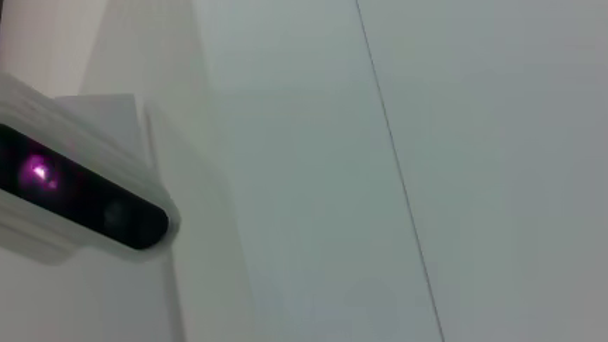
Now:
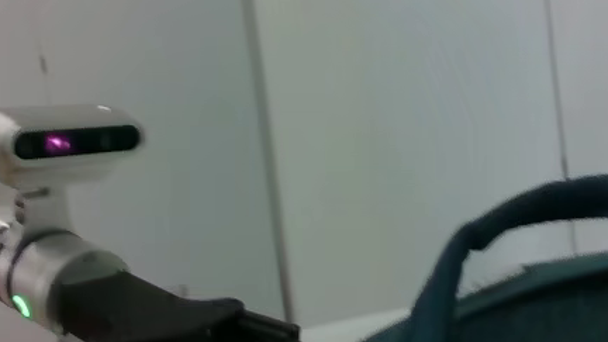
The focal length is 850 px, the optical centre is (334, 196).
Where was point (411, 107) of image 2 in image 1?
out of view
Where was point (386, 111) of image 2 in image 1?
out of view
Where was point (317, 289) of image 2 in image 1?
out of view
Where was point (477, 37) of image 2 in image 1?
out of view
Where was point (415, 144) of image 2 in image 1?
out of view
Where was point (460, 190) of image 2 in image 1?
out of view
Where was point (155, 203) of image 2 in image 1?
out of view
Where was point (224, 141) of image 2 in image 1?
out of view
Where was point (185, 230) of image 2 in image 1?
out of view
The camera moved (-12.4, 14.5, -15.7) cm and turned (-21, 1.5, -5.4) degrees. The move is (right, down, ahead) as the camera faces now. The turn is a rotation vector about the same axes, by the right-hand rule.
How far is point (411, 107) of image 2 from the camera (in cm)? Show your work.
Match in image 1: out of view, so can't triangulate
Estimated depth ≈ 100.8 cm
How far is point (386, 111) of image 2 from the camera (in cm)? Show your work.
Match in image 1: out of view, so can't triangulate
Estimated depth ≈ 106.2 cm
